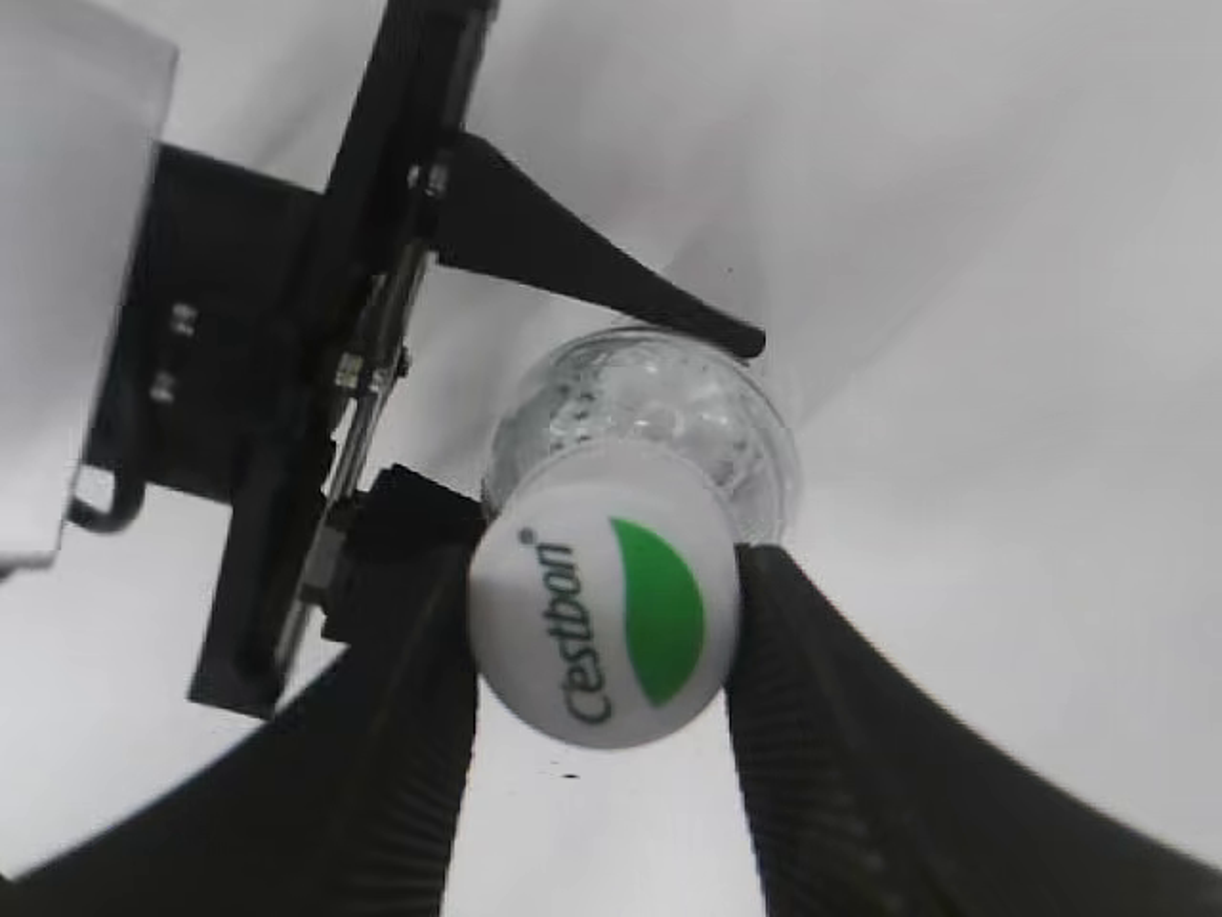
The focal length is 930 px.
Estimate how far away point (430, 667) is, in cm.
9.2
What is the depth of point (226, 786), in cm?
7.0
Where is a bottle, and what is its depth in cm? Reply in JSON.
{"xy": [646, 459], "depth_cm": 11.4}
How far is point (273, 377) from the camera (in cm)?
16.0
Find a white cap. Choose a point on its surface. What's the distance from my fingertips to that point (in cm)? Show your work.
Where the fingertips would meet: pixel (606, 620), depth ~ 12.1 cm
White cap: pixel (604, 577), depth ~ 10.4 cm
Ahead = object depth - fingertip depth = 10.4 - 12.1 = -1.7 cm
Right of the fingertips ~ 0.0 cm
Down from the fingertips ~ -0.8 cm
Distance = sqrt(ahead**2 + right**2 + down**2) = sqrt((-1.7)**2 + 0.0**2 + (-0.8)**2) = 1.9 cm
